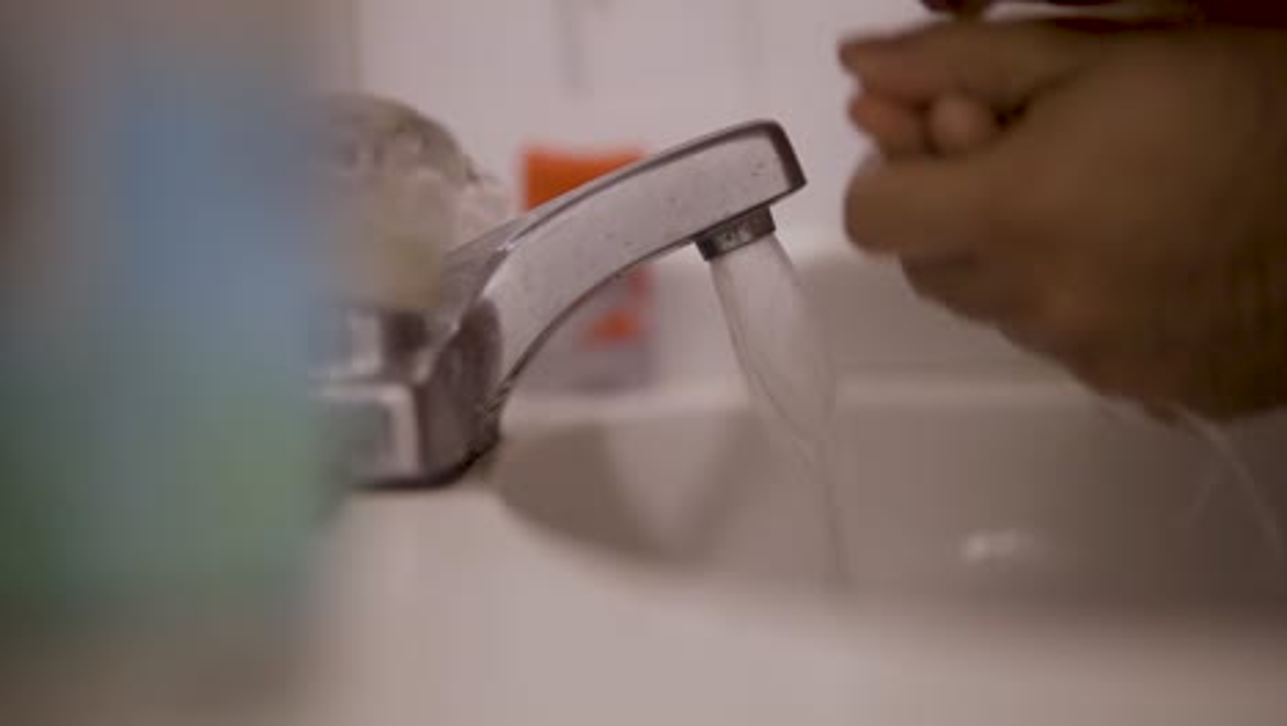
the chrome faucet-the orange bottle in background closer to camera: The chrome faucet.
